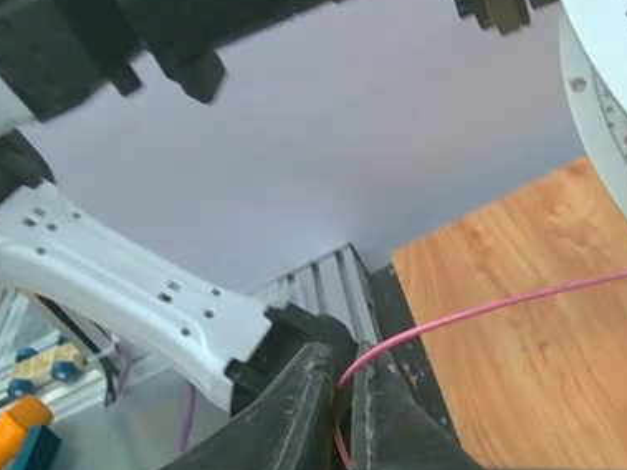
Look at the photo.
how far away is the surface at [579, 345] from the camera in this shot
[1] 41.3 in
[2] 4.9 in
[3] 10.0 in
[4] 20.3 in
[4] 20.3 in
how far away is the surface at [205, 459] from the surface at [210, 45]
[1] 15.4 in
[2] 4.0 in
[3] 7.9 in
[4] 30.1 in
[3] 7.9 in
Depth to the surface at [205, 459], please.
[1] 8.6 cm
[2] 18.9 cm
[1] 8.6 cm
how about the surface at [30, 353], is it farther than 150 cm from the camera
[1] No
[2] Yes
[1] No
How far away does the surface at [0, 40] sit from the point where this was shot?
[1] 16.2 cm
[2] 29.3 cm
[2] 29.3 cm
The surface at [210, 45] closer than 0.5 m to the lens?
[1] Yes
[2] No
[1] Yes
